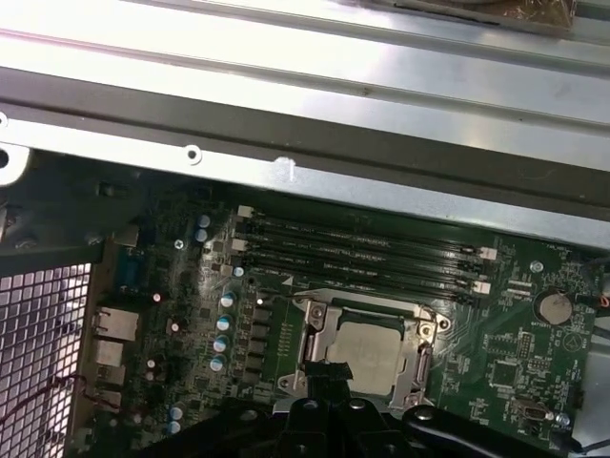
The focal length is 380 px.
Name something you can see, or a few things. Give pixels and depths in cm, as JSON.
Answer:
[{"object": "cpu", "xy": [374, 356], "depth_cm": 24.0}]

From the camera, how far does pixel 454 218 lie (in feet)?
0.309

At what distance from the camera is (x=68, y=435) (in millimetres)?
216

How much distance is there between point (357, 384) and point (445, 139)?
17.8 centimetres

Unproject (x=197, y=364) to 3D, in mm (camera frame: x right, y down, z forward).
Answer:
(-71, 87, 250)

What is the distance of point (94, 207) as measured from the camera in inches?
6.24

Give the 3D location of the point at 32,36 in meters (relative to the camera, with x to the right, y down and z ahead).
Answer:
(-0.193, -0.139, 0.264)

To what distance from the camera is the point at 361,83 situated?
0.269 m

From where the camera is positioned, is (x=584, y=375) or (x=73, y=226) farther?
(x=584, y=375)

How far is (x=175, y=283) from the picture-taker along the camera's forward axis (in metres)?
0.249

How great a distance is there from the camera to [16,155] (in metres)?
0.097

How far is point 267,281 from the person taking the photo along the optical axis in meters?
0.248

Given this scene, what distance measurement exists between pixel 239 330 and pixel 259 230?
0.223ft

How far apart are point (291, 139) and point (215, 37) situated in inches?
8.61

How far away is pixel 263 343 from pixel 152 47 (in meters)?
0.224

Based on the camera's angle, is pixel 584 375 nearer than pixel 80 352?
No

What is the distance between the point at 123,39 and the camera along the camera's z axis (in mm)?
269

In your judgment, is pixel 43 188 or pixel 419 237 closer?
pixel 43 188
